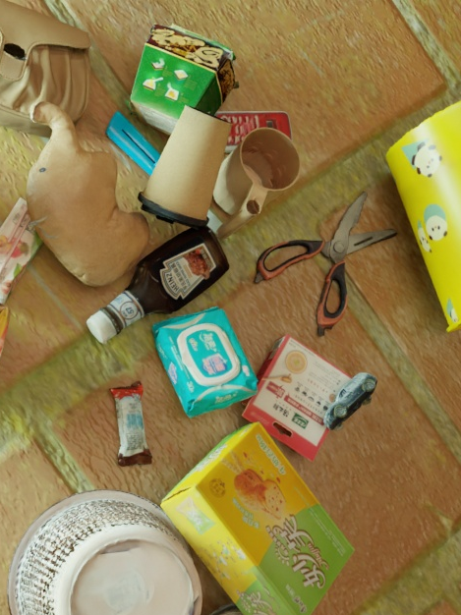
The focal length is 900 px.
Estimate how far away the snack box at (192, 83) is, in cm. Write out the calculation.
Edges: (202, 36), (164, 132)
Physical size parallel to the image plane ≈ 13.2 cm
Apparent size = √((202 - 164)² + (132 - 36)²) = 103 px
Distance = focal length × physical size / apparent size = 900 × 13.2 / 103 = 115.3 cm
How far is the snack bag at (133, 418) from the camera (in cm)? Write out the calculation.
Edges: (127, 385), (136, 465)
Physical size parallel to the image plane ≈ 9.9 cm
Apparent size = √((136 - 127)² + (465 - 385)²) = 81 px
Distance = focal length × physical size / apparent size = 900 × 9.9 / 81 = 110.0 cm
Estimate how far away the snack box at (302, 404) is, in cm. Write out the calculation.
Edges: (321, 356), (271, 436)
Physical size parallel to the image plane ≈ 12.1 cm
Apparent size = √((321 - 271)² + (436 - 356)²) = 94 px
Distance = focal length × physical size / apparent size = 900 × 12.1 / 94 = 115.9 cm
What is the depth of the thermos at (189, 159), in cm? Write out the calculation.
Edges: (200, 111), (169, 221)
Physical size parallel to the image plane ≈ 13.9 cm
Apparent size = √((200 - 169)² + (221 - 111)²) = 114 px
Distance = focal length × physical size / apparent size = 900 × 13.9 / 114 = 109.7 cm
